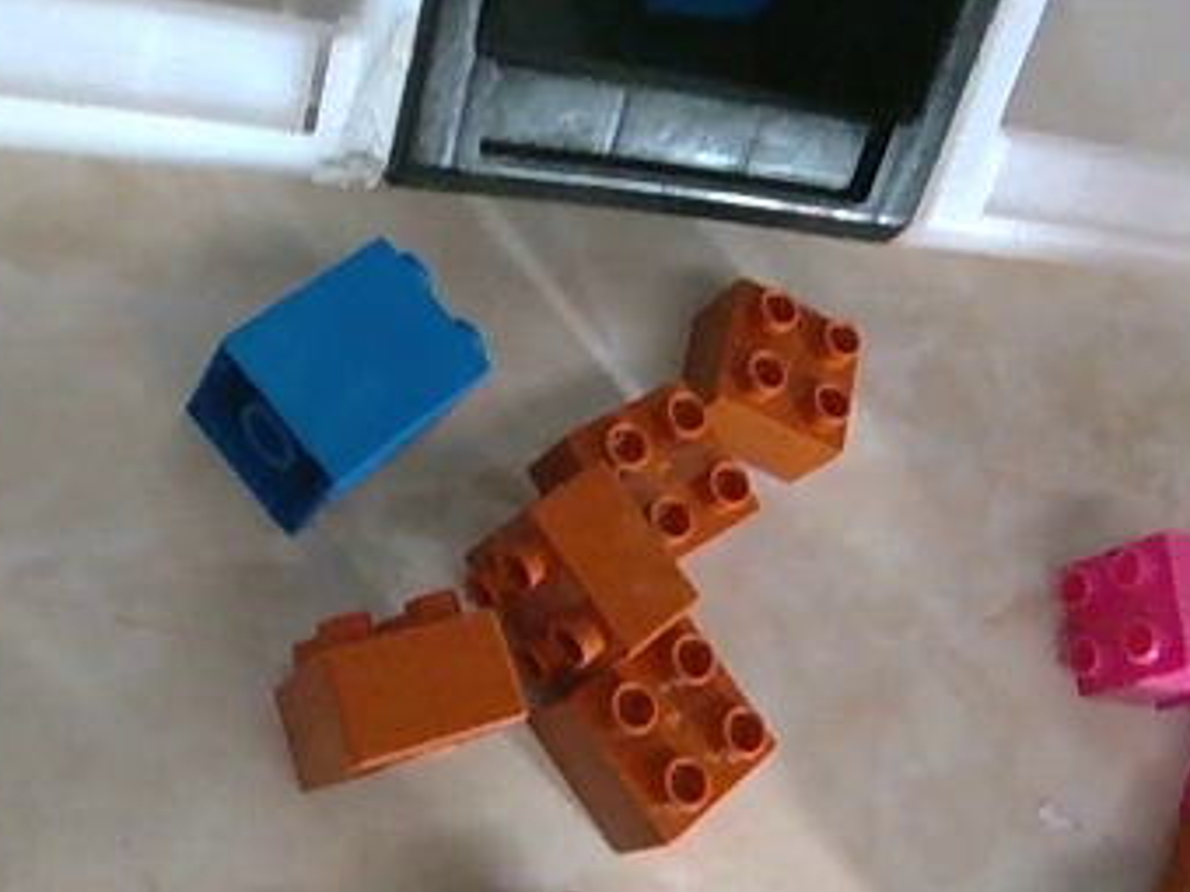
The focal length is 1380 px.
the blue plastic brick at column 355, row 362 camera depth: 23.7 centimeters.
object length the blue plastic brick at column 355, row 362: 4.9 centimeters.
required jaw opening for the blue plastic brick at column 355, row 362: 3.3 centimeters.
